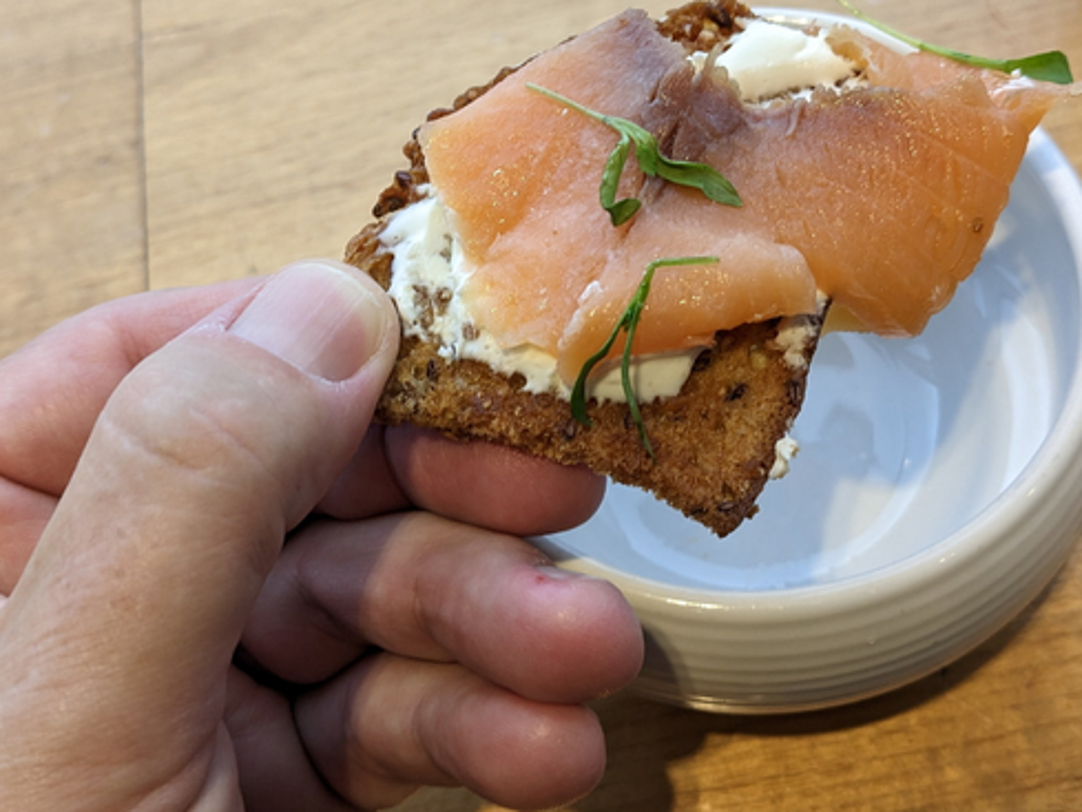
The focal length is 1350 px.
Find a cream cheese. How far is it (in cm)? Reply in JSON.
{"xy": [651, 372], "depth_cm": 17.1}
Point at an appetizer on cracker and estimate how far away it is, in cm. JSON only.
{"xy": [687, 237], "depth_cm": 16.6}
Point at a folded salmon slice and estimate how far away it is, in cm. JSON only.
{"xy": [791, 175], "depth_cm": 17.2}
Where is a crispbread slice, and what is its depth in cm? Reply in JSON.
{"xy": [680, 428], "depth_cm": 17.2}
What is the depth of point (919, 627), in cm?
16.8
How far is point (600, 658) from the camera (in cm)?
16.6
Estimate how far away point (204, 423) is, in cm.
14.7
